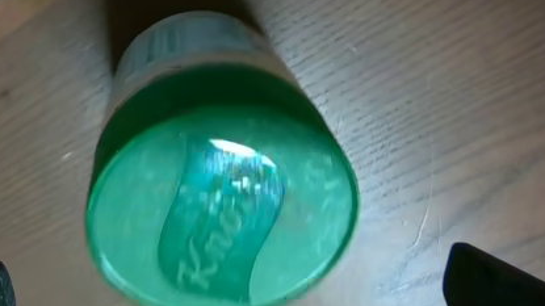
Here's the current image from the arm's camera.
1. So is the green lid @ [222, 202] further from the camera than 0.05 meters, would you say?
Yes
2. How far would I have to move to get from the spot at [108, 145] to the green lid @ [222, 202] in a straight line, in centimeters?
Approx. 2.9 centimeters
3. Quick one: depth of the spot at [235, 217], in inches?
Approx. 3.9 inches
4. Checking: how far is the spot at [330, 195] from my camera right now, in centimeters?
Approx. 10.3 centimeters
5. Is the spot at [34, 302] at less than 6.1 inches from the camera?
No
